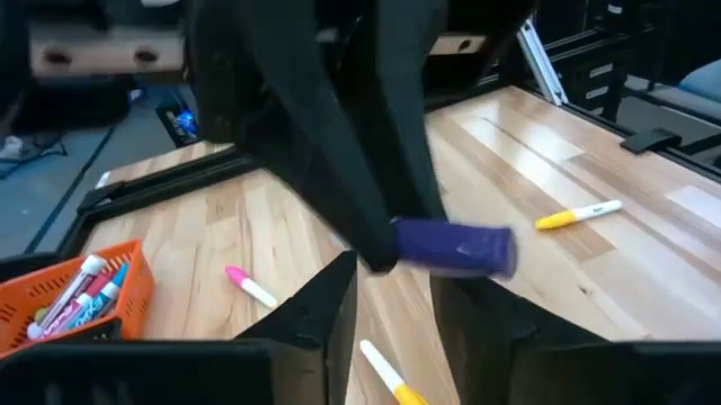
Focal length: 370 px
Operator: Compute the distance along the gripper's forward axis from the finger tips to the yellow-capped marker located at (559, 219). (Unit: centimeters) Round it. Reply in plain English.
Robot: Along where the gripper points, the separation between its tips and the yellow-capped marker located at (559, 219) is 23 cm.
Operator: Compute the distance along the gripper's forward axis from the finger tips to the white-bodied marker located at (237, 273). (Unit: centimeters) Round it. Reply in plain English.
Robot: Along where the gripper points, the separation between its tips and the white-bodied marker located at (237, 273) is 24 cm.
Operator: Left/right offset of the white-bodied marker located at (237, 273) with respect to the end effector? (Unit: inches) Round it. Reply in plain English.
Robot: To line the gripper up with the white-bodied marker located at (237, 273), it needs to move 6 in left.
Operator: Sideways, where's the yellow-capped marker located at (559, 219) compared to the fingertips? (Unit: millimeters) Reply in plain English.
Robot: To line the gripper up with the yellow-capped marker located at (559, 219), it needs to move 181 mm right.
